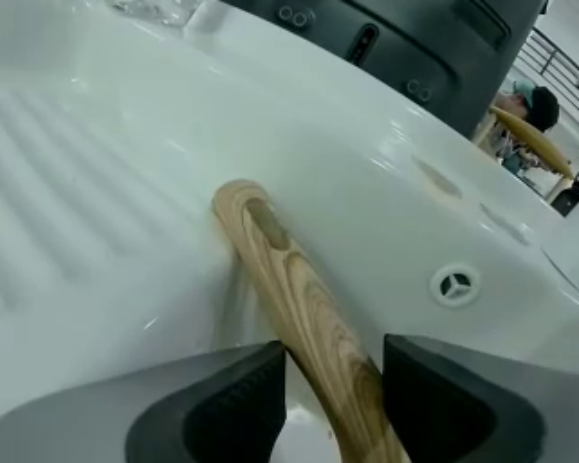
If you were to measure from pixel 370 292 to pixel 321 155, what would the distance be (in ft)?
0.25

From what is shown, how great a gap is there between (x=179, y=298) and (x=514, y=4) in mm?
624

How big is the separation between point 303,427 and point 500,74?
0.59 metres

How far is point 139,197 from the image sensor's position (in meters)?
0.11

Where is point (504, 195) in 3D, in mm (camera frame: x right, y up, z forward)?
(166, 26, 170)

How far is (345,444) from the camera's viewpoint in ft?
0.29

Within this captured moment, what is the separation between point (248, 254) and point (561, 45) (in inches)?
320.85

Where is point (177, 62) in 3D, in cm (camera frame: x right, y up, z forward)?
(-6.2, 8.8, 12.5)

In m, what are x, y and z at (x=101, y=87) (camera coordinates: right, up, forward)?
(-0.114, 0.082, 0.135)

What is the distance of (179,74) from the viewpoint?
4.98 inches

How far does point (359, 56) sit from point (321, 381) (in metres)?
0.45

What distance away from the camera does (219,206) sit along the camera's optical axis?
0.407ft

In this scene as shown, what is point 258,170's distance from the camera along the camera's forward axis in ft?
0.43

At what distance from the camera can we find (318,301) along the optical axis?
0.338 ft

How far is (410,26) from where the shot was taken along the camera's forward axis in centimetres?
33.4

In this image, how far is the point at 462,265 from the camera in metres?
0.12

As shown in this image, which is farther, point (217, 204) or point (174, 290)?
point (217, 204)

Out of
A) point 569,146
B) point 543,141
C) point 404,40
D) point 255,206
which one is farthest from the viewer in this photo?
point 569,146

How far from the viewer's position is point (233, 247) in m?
0.12

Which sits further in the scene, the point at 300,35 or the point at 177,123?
the point at 300,35

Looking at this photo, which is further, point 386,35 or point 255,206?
point 386,35

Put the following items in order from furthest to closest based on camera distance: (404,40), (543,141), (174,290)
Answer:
(543,141) > (404,40) > (174,290)

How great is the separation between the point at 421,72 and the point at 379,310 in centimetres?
42.2
